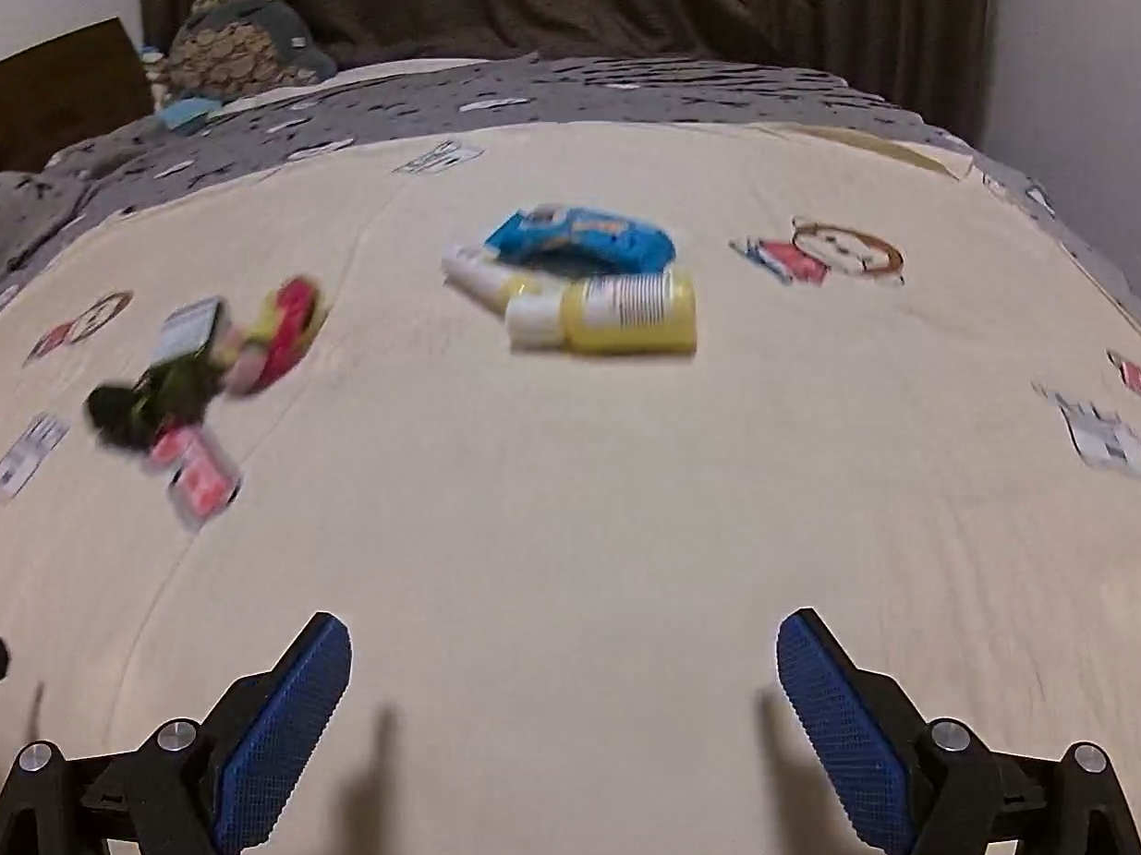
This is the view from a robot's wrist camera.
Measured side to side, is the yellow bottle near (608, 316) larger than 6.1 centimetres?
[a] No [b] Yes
a
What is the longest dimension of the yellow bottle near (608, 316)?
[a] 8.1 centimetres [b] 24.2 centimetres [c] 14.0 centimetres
a
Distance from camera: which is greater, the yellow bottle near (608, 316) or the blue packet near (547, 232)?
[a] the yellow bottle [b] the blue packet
b
